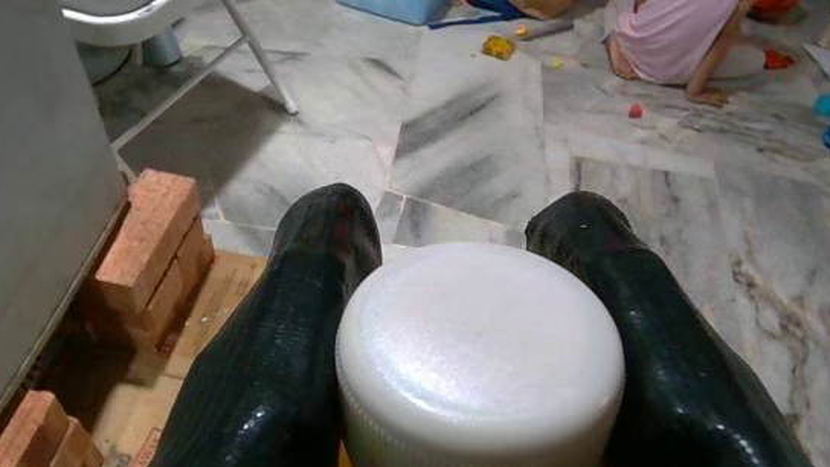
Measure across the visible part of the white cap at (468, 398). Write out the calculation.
True size ≈ 2.7 cm
Edge pixels: (341, 398), (621, 398)
Apparent size = 621 - 341 = 280 px
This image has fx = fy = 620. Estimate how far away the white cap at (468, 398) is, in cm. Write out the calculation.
Distance from the camera = focal length * true size / apparent size = 620 * 2.7 / 280 = 6.0 cm
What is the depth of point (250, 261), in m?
1.044
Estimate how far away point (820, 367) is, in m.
1.004
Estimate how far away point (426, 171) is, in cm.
124.3
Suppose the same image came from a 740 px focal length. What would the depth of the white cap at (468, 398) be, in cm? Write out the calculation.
Distance from the camera = focal length * true size / apparent size = 740 * 2.7 / 280 = 7.1 cm
